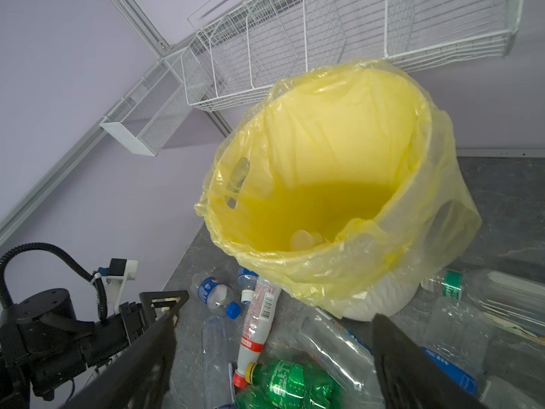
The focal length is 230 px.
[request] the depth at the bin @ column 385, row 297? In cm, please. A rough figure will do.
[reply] I'd say 31 centimetres.
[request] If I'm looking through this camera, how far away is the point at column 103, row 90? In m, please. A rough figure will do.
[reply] 0.59 metres or so.
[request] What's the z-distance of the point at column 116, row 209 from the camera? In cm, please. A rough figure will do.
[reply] The camera is 65 centimetres from the point at column 116, row 209.
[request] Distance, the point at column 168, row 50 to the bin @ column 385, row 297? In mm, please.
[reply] It comes to 787 millimetres.
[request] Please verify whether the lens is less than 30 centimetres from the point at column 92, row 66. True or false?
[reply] False
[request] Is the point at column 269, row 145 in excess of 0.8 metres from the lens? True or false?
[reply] False
